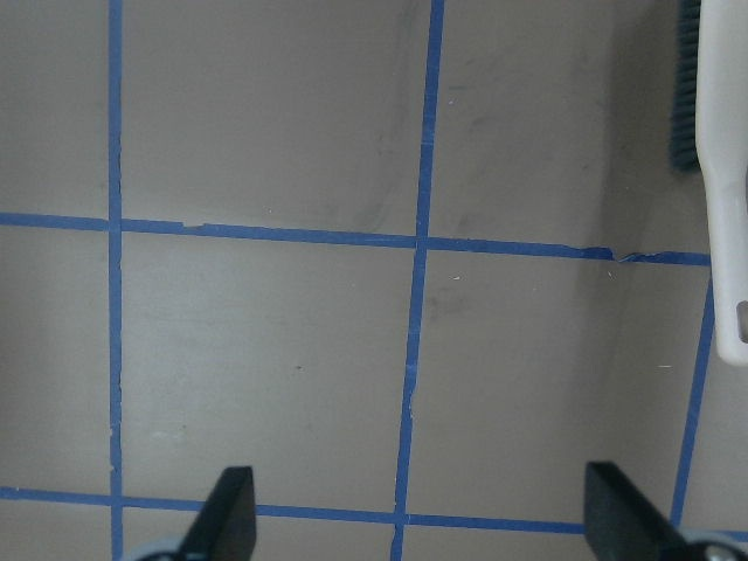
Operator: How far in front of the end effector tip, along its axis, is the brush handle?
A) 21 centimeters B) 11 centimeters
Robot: A
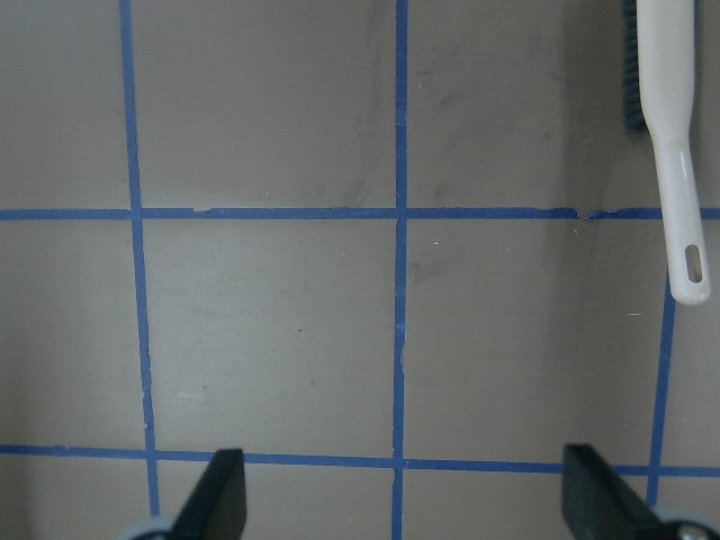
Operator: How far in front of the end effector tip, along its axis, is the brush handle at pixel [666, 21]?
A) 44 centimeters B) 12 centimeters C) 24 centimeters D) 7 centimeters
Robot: C
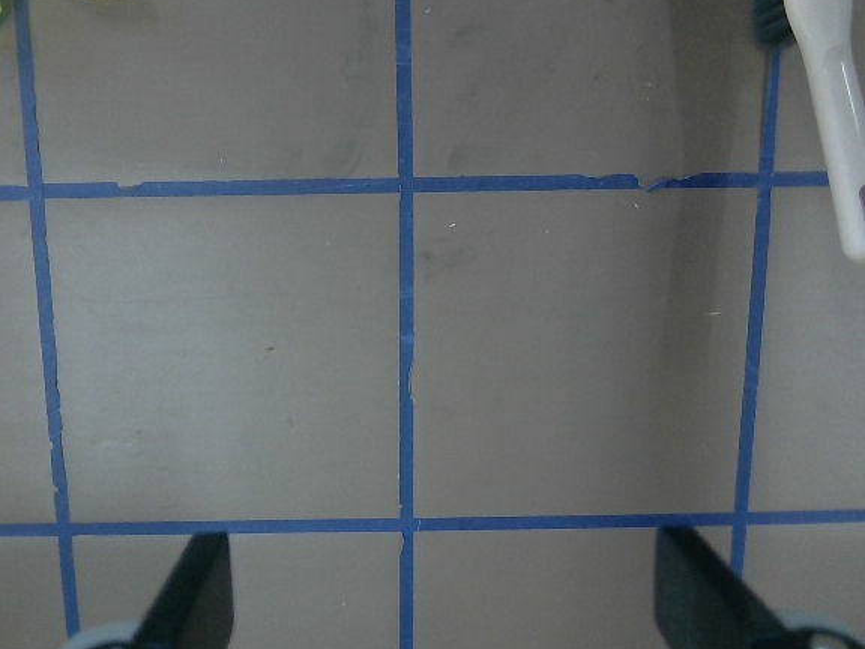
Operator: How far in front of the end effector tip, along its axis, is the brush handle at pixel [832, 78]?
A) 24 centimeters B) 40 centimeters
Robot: A
